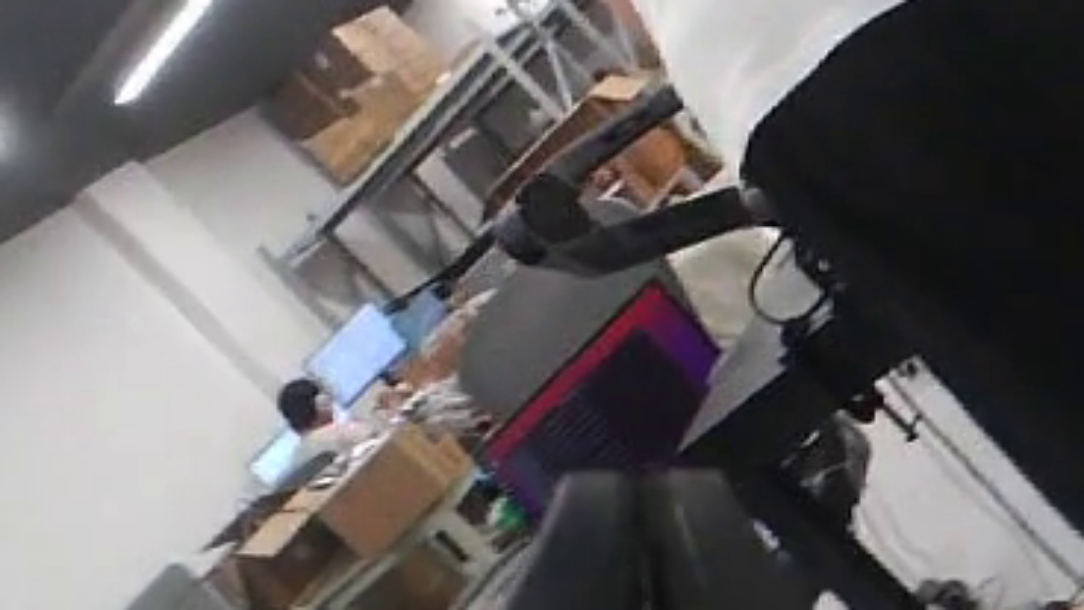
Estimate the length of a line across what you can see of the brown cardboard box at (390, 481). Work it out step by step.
True span ≈ 35.5 cm
Edge pixels: (334, 530), (441, 437)
Span in the image = sqrt((441 - 334)^2 + (530 - 437)^2) = 142 px
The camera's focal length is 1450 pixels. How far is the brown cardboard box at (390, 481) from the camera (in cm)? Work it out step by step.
Distance from the camera = focal length * true span / span in the image = 1450 * 35.5 / 142 = 362.5 cm
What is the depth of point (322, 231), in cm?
648.2
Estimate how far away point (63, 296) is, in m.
5.71
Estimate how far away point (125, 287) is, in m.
5.87
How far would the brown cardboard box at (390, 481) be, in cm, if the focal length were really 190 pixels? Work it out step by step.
Distance from the camera = focal length * true span / span in the image = 190 * 35.5 / 142 = 47.5 cm
